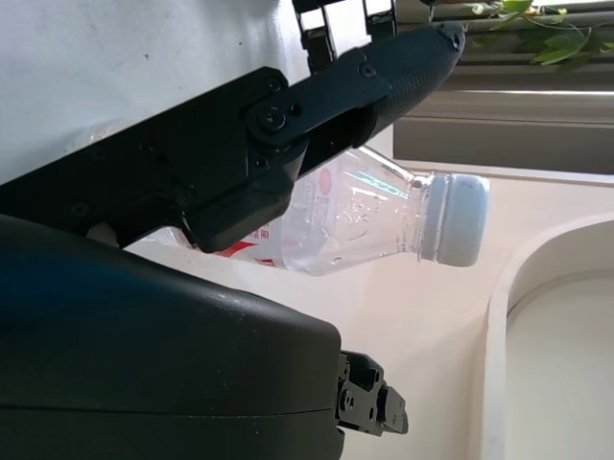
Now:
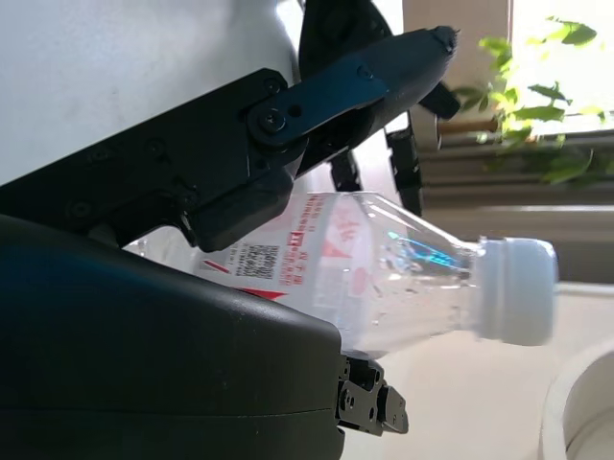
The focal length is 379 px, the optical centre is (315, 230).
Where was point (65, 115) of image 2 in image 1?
[35, 28]
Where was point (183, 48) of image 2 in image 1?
out of view
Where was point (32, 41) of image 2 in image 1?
out of view
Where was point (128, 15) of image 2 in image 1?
out of view
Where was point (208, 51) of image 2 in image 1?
out of view
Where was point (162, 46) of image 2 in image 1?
out of view
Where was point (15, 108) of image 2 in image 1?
out of view
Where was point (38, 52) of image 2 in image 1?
out of view
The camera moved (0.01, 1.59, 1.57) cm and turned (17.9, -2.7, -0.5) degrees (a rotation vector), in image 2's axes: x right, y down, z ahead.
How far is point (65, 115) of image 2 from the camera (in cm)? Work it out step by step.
In image 1: (35, 28)
Lens distortion: small
Corrected for the turn = (35, 28) rotated by (-17.9, 2.7, 0.5) degrees = (89, 164)
Disparity in y = 164 - 115 = 49 px
Pixels from centre = 164 - 230 = -66 px
Depth = (focal length · move down - pixels from centre · move ahead) / disparity = (379 · 1.59 - (-66) · 1.57) / 49 = (602.61 - (-103.62)) / 49 = 706.23 / 49 = 14.4 cm
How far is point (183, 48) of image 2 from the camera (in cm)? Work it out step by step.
In image 1: out of view, so can't triangulate
Depth ≈ 19.3 cm
